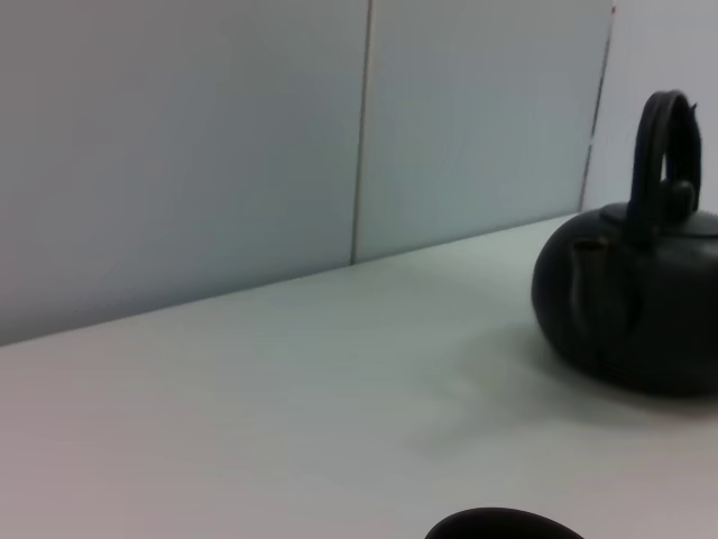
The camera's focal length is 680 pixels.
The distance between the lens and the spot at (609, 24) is 78 centimetres.
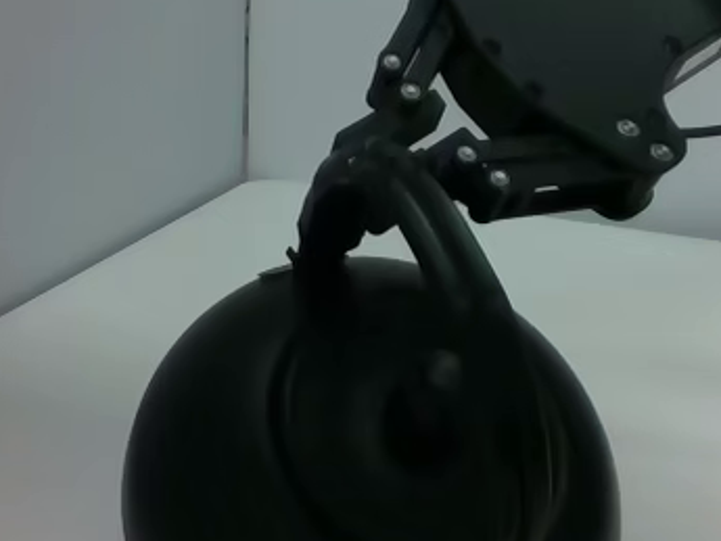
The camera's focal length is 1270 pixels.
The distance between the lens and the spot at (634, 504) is 50 centimetres.
